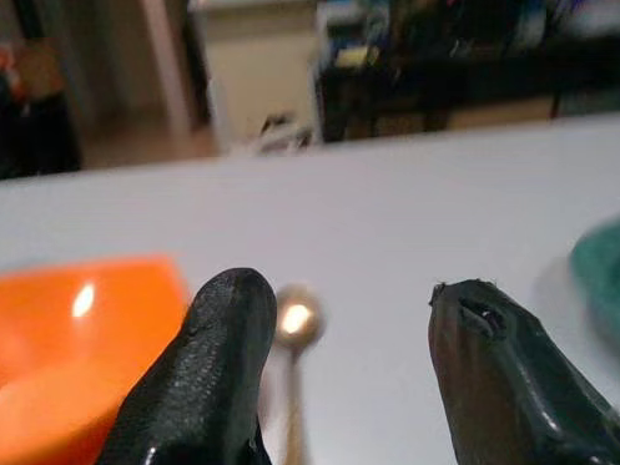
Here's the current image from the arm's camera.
What's the straight distance from the spot at (66, 359) over to the gold spoon seen at (293, 382) (mm)? Answer: 146
What's the distance to the gold spoon seen at (293, 382) from the camera position (mm)? Answer: 293
What is the distance between the camera and the spot at (619, 369) (mm)? Answer: 272
Please determine whether the spot at (452, 397) is closer to the camera than the spot at (519, 408). Answer: no
